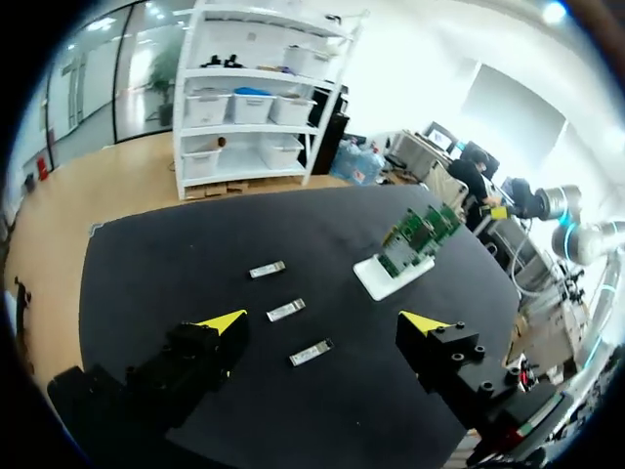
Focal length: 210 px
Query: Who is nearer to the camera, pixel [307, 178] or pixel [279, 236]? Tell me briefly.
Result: Of pixel [307, 178] and pixel [279, 236], the shallower in depth is pixel [279, 236].
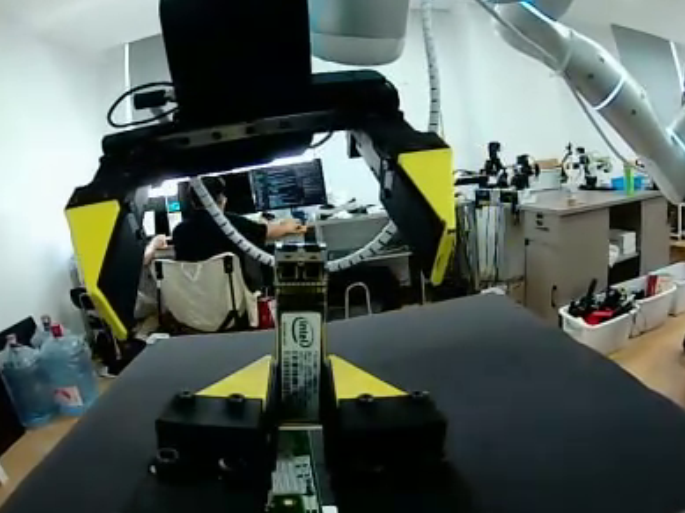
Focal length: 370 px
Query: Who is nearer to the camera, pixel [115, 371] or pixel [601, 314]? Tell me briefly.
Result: Of pixel [115, 371] and pixel [601, 314], the shallower in depth is pixel [601, 314].
